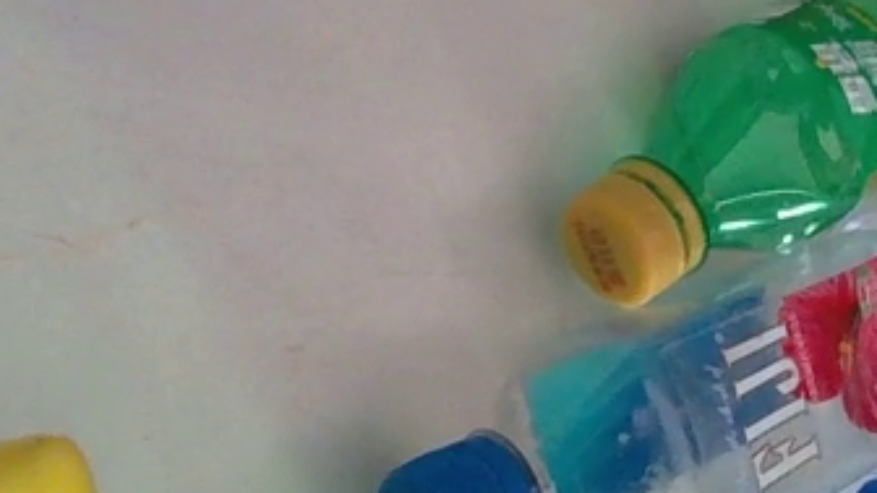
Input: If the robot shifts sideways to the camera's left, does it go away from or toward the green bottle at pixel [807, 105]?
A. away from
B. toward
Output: A.
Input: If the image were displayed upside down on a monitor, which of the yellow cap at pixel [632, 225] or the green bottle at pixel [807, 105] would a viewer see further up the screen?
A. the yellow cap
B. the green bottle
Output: A.
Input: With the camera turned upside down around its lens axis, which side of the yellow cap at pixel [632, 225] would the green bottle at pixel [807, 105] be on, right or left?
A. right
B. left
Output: B.
